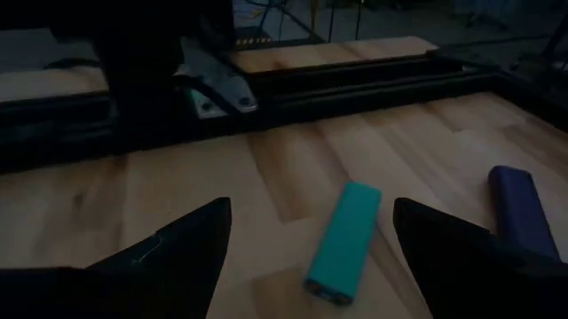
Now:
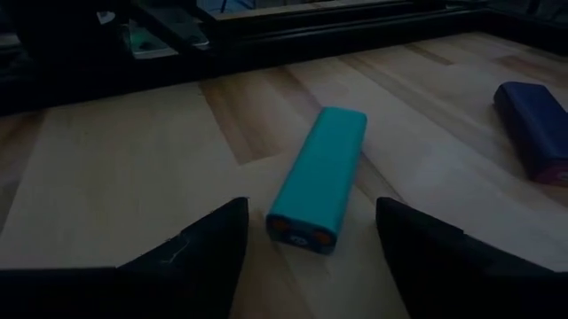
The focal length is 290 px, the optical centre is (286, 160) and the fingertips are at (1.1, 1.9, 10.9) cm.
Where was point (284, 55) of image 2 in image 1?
[316, 113]
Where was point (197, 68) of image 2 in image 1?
[246, 124]
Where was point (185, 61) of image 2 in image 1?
[237, 119]
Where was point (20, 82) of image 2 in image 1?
[113, 140]
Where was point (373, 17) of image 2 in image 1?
[395, 75]
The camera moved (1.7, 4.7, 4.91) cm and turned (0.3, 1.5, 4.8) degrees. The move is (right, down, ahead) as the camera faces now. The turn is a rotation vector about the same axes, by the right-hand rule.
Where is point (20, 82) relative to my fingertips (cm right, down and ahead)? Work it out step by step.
Match in image 1: (113, 140)
Lens distortion: small
Corrected for the turn = (113, 140) rotated by (-0.3, -1.5, -4.8) degrees = (102, 156)
Parallax in x = 102 - 20 = 82 px
Pixels from centre = 102 - 286 = -184 px
Depth = (focal length * move right - pixels from centre * move ahead) / parallax = (290 * 1.7 - (-184) * 4.91) / 82 = (493 - (-903.44)) / 82 = 1396.44 / 82 = 17.0 cm
Right of the camera ~ -15.8 cm
Down from the camera ~ -4.7 cm
Offset = (right, down, depth) - fingertips = (-15.8, -4.7, 17.0) - (1.1, 1.9, 10.9) = (-16.9, -6.6, 6.1) cm
Between the fingers? no
